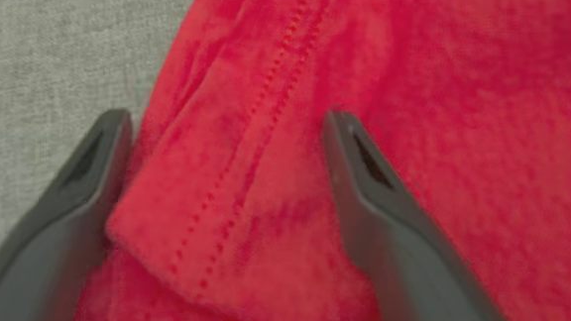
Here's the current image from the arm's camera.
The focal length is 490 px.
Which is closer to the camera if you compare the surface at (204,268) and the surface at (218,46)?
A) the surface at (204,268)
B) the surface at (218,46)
A)
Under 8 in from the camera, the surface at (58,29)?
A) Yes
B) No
A)
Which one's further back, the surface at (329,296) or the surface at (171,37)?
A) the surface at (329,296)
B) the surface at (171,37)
B)
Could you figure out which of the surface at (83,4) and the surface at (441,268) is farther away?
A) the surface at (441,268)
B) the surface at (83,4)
B)
